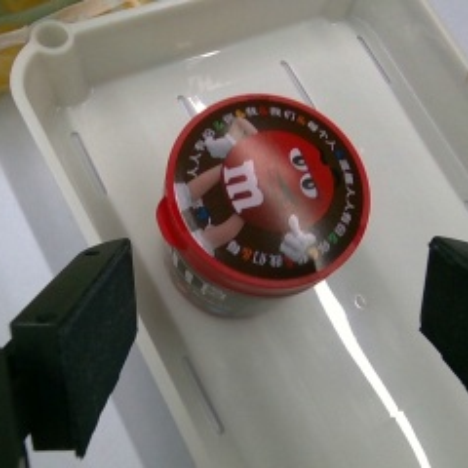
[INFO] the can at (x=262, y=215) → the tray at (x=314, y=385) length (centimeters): 10.3
